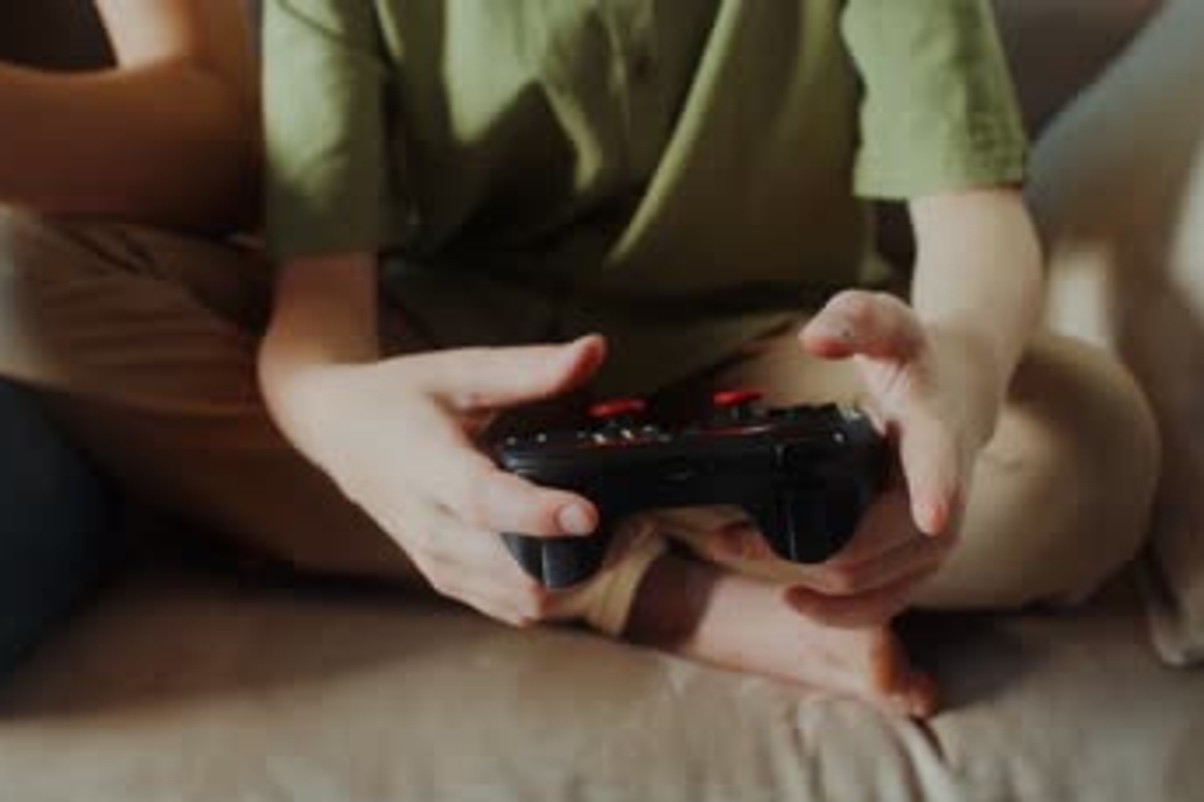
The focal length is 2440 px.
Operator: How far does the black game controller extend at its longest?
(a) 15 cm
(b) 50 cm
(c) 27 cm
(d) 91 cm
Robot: a
